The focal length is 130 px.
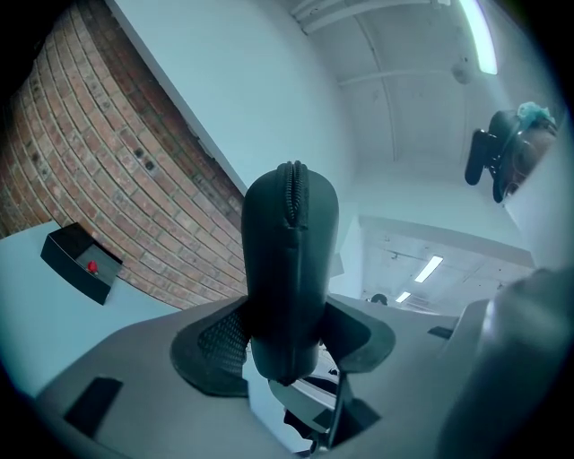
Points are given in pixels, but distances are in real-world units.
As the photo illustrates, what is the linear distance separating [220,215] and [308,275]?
66.3cm

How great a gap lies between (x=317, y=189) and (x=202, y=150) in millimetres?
672

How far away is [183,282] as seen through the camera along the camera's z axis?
1.803 feet

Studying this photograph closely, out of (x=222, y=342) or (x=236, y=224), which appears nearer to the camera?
(x=222, y=342)

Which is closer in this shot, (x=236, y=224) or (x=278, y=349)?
(x=278, y=349)

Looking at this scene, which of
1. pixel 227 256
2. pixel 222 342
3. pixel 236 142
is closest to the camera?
pixel 222 342

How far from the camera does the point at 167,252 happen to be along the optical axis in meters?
0.483

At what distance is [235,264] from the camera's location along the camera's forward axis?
2.479ft

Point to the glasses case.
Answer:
(289, 269)

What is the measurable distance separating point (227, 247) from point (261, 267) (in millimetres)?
689

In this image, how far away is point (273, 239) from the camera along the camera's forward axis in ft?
0.265

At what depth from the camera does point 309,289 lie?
84 mm

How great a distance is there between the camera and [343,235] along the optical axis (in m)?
1.100

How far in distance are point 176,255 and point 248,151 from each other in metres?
0.591

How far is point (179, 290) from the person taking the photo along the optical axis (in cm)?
53.8

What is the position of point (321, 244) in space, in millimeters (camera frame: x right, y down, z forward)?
(24, 10, 86)

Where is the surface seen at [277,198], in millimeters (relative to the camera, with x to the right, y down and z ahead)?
(-5, -19, 81)

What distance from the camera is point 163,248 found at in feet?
1.542
